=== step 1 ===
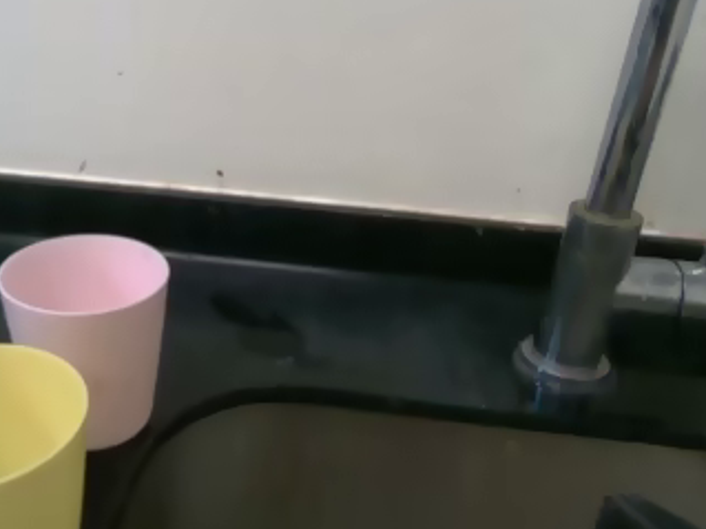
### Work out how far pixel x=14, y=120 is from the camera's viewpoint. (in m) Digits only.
0.487

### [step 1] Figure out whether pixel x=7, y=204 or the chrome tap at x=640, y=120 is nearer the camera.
chrome tap at x=640, y=120

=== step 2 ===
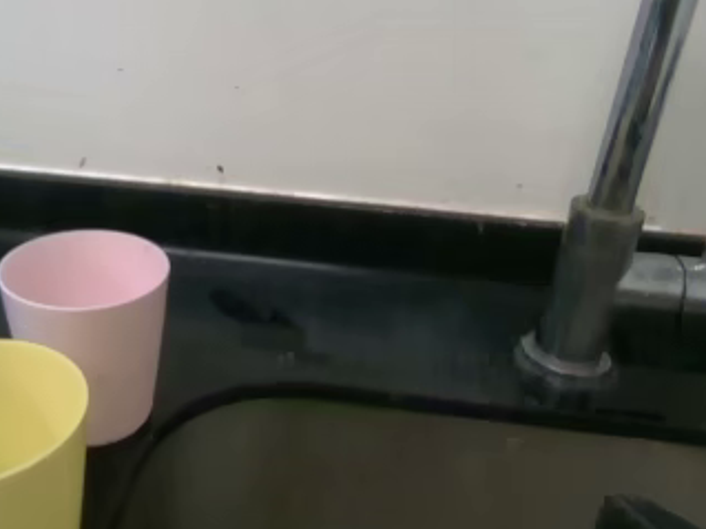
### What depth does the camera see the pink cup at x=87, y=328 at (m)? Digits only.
0.290

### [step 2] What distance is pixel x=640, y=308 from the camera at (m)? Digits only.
0.427

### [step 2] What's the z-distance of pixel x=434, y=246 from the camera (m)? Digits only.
0.512

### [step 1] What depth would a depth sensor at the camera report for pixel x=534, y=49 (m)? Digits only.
0.474

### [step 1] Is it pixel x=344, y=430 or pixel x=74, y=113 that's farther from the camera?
pixel x=74, y=113

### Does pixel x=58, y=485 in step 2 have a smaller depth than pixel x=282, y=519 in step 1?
Yes

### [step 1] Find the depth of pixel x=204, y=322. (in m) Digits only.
0.443

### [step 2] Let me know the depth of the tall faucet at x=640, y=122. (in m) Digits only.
0.379

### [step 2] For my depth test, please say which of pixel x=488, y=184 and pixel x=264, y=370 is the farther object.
pixel x=488, y=184

